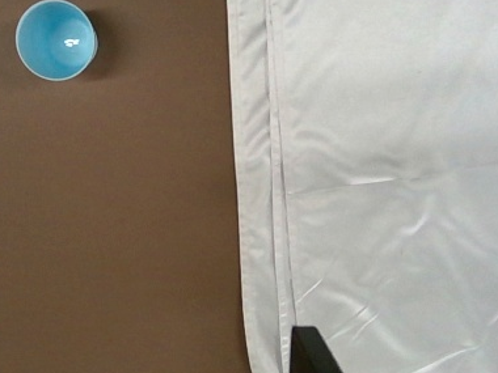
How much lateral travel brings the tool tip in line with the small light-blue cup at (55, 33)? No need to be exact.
left 12 cm

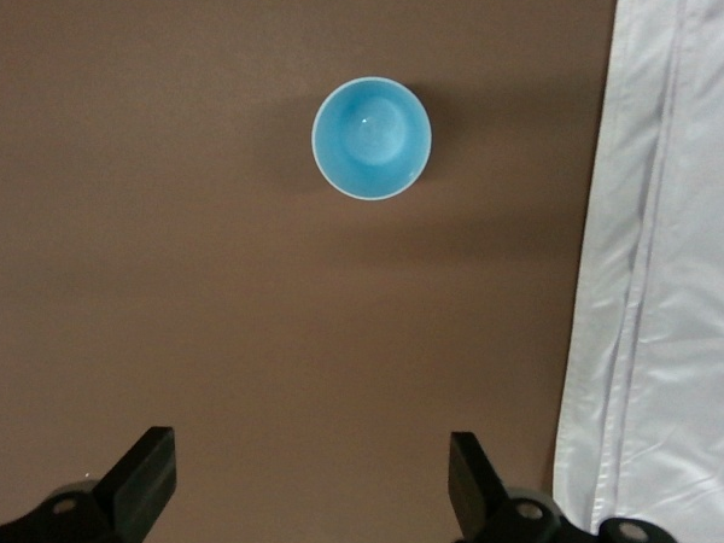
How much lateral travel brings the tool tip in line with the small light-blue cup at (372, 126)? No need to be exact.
right 3 cm

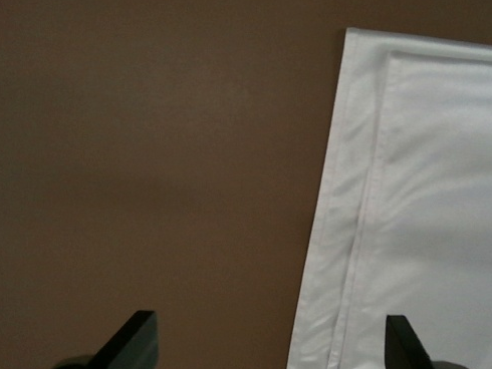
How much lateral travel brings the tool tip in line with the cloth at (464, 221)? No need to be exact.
right 17 cm

